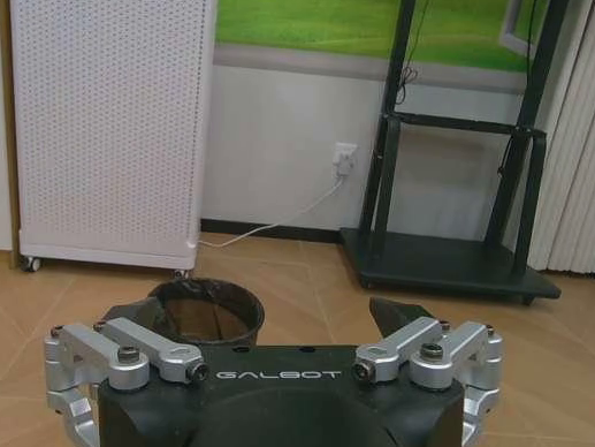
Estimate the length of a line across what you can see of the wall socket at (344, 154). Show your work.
True size ≈ 13.1 cm
Edges: (341, 175), (347, 143)
Size in pixels = √((347 - 341)² + (175 - 143)²) = 33 px
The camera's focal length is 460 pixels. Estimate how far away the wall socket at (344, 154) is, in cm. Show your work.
Distance from the camera = focal length · true size / size in pixels = 460 · 13.1 / 33 = 182.6 cm
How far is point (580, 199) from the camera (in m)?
1.771
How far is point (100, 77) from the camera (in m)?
1.294
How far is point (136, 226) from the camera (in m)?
1.437
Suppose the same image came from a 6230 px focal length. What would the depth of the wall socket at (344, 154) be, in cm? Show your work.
Distance from the camera = focal length · true size / size in pixels = 6230 · 13.1 / 33 = 2473.1 cm
